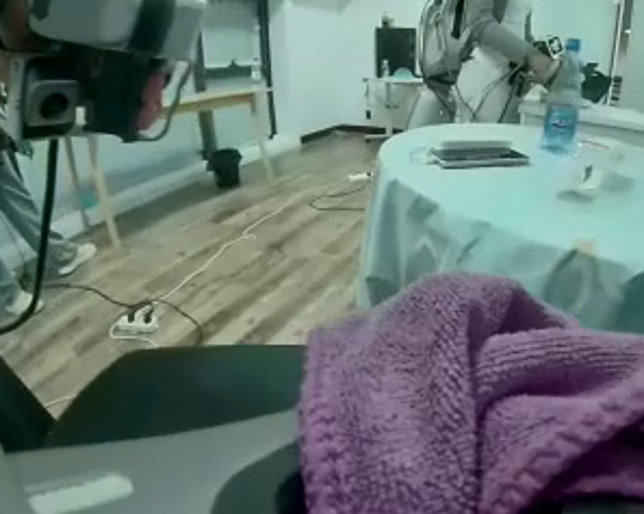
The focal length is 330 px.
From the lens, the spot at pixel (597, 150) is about 0.32m away.
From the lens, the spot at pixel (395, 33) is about 2.77m away.
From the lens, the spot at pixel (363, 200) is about 2.27m away.
